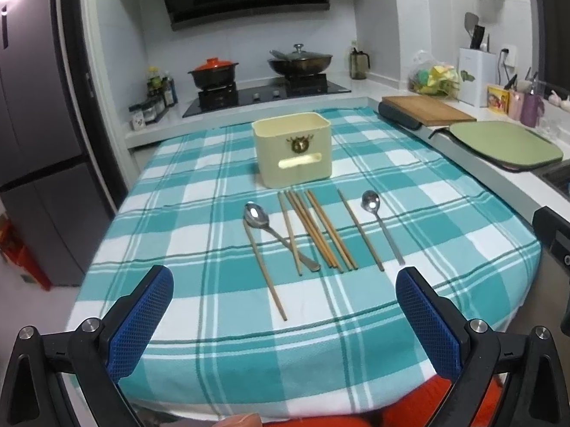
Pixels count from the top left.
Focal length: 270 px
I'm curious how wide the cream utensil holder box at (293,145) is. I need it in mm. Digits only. 163
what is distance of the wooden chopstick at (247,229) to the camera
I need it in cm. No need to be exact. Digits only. 48
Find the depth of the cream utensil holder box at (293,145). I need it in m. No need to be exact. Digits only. 0.54
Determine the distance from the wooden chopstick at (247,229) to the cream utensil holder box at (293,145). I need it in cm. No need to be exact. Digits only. 20
